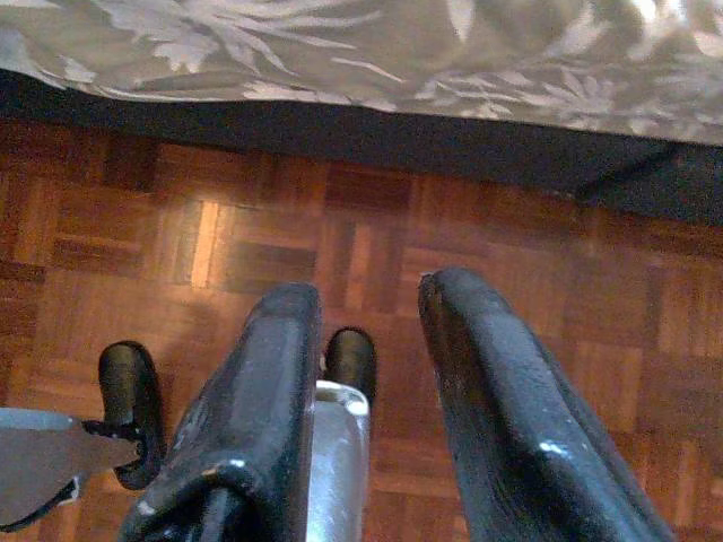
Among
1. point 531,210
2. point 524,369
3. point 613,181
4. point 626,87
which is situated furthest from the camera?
point 531,210

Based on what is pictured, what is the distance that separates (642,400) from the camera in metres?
0.706

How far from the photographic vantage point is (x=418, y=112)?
457 millimetres

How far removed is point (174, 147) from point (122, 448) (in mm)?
423

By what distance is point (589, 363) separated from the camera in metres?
0.703

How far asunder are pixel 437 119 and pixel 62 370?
637 millimetres

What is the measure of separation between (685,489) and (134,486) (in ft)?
2.734

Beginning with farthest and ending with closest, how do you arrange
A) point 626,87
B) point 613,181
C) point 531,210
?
point 531,210 → point 613,181 → point 626,87

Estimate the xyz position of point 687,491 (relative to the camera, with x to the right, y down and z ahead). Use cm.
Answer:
(52.1, 35.6, 70.5)

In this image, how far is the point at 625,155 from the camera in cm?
52.0

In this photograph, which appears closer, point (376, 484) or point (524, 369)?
point (524, 369)

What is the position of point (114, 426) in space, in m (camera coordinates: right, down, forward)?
(-0.315, 0.209, 0.586)

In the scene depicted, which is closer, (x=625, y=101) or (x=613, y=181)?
(x=625, y=101)

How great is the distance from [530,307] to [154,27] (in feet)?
1.981

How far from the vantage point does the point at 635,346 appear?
27.78 inches

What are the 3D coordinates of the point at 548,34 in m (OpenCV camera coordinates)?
(0.141, -0.171, 0.331)

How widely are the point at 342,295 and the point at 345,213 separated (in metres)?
0.123

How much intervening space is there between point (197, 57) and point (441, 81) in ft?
0.699

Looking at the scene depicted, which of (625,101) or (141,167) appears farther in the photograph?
(141,167)

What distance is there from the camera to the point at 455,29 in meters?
0.334

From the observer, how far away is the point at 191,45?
374 mm

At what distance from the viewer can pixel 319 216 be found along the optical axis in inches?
26.91

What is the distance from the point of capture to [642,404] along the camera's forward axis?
2.317ft
